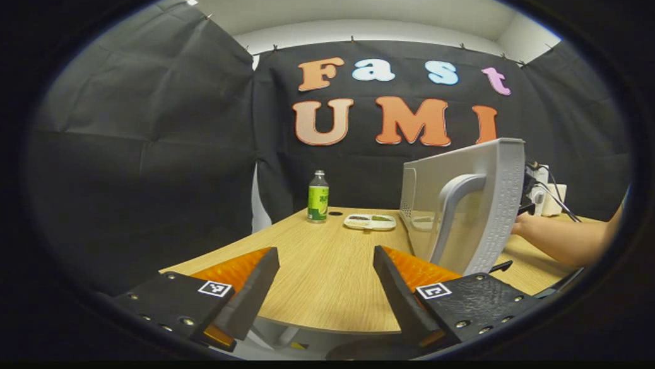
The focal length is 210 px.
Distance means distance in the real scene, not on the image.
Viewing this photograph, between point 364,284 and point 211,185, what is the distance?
0.805 m

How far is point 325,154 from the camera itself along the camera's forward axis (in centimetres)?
101.4

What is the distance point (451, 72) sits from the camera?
2.676 ft

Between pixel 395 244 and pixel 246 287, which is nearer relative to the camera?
pixel 246 287

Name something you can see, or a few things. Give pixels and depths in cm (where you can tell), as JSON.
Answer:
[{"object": "white plate", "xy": [370, 222], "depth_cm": 65.8}, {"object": "white box", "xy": [558, 201]}, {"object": "wooden table", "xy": [327, 294], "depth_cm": 26.5}, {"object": "green bottle", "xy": [318, 196], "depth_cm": 64.6}, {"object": "white microwave door", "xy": [472, 205]}]

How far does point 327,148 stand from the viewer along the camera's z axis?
1011mm

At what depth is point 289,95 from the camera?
106.2 cm

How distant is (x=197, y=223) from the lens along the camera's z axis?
0.740m

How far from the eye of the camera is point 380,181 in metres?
0.961

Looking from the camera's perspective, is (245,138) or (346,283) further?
(245,138)

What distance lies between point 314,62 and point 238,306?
4.281ft

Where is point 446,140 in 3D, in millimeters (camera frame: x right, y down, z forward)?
(582, -232, 838)

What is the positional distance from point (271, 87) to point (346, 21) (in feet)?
2.964

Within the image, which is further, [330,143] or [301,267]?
[330,143]

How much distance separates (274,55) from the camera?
1.049 meters

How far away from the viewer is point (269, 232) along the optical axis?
0.540 m

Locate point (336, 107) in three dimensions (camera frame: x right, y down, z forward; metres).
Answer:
(0.051, -0.460, 0.988)

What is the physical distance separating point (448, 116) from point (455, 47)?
2.065 feet
